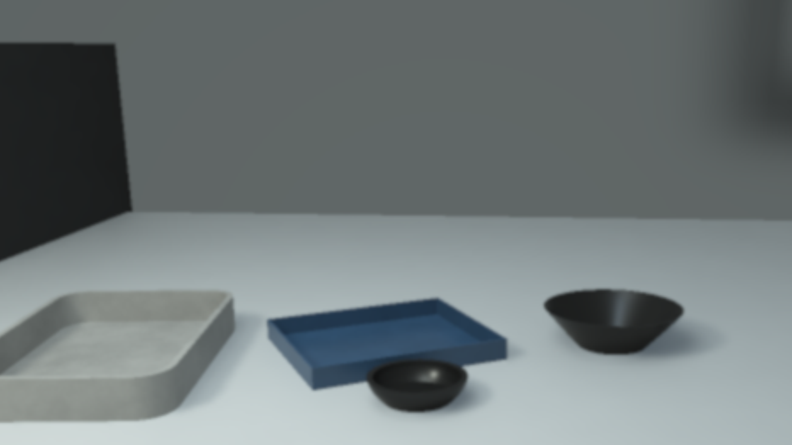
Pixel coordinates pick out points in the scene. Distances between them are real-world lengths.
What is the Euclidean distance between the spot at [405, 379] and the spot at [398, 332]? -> approx. 13.0 centimetres
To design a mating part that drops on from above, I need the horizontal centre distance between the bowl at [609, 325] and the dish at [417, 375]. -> approx. 20.0 centimetres
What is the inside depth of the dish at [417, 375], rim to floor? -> approx. 1.4 centimetres
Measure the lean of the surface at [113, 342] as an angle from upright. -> approx. 90 degrees
